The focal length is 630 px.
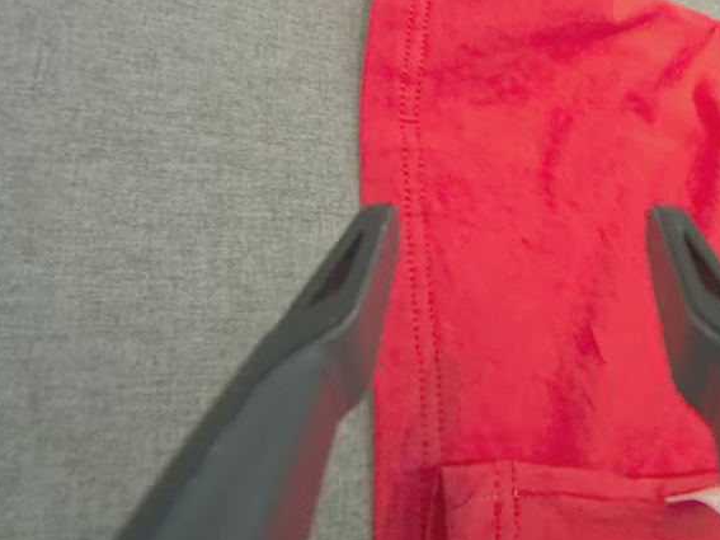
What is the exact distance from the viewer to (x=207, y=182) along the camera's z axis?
167 mm

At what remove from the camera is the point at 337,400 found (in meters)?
0.083

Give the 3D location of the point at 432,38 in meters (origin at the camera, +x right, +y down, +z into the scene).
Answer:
(0.022, -0.072, 0.186)

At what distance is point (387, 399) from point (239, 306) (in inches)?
1.68

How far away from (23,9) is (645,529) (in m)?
0.209

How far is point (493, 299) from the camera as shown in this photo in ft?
0.570

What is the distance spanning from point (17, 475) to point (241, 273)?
0.059 m

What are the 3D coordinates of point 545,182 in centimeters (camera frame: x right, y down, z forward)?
(5.8, -2.7, 18.8)

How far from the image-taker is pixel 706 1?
248 mm

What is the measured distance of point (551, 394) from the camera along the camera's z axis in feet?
0.558

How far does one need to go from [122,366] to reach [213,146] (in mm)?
57

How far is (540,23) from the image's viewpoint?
19.0 centimetres

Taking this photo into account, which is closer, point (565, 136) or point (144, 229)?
point (144, 229)

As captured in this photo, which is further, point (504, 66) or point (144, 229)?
point (504, 66)

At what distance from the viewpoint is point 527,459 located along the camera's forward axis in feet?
0.537

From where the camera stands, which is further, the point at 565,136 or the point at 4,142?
the point at 565,136

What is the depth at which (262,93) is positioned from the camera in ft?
0.582

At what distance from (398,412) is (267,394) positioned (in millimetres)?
92

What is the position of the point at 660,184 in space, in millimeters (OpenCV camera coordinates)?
(105, -29, 201)

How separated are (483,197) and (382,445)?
0.074 meters

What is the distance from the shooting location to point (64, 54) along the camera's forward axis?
0.552ft
